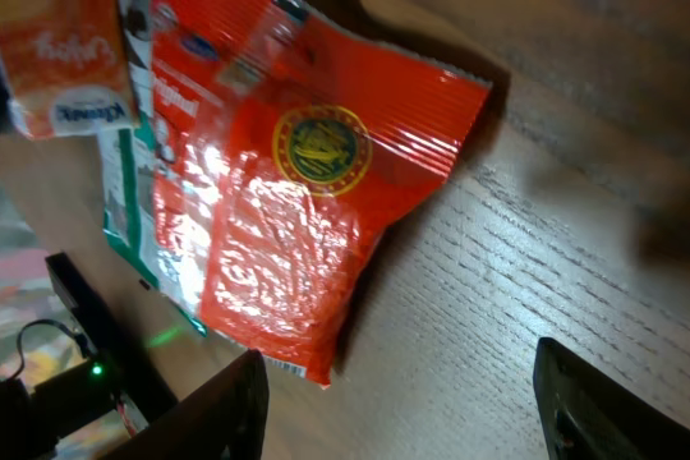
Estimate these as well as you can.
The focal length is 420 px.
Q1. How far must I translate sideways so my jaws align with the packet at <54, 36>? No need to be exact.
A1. 15 centimeters left.

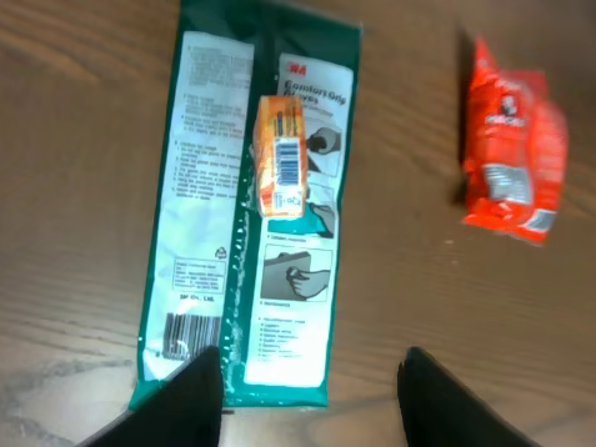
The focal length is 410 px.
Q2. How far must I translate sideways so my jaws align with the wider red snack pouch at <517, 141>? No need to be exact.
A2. 17 centimeters right.

